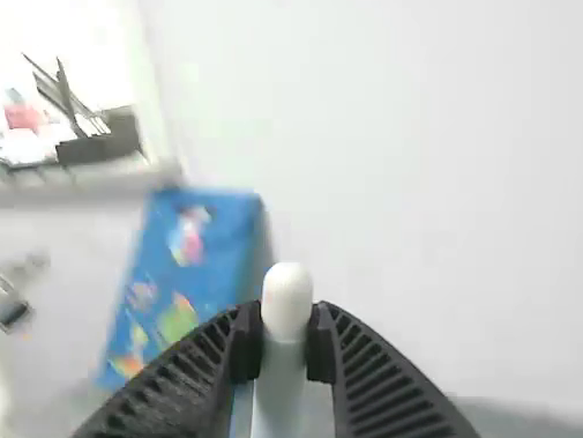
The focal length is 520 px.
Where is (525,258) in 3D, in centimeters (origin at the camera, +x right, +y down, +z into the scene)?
(22.0, 3.7, 47.8)

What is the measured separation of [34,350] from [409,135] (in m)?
0.916

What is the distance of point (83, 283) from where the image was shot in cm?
91.4

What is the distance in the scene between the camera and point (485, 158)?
47.5 cm

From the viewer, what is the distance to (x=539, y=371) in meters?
0.499

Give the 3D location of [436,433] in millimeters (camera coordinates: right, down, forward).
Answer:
(23, 34, 83)

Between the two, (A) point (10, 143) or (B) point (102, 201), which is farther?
(A) point (10, 143)

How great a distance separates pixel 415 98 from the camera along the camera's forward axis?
1.633 ft

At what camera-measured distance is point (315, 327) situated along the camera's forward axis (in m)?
0.117

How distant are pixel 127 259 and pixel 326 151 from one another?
410 mm

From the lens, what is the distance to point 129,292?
70.4cm

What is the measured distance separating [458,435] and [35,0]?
1.019 metres

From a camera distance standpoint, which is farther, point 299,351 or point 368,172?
point 368,172

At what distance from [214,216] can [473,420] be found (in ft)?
1.224

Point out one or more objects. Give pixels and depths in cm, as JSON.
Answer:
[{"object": "rounded white cap", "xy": [286, 289], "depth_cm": 11.7}]

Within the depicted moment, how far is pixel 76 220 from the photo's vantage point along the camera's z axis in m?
0.876

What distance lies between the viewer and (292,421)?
0.129 meters

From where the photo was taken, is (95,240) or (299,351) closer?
(299,351)
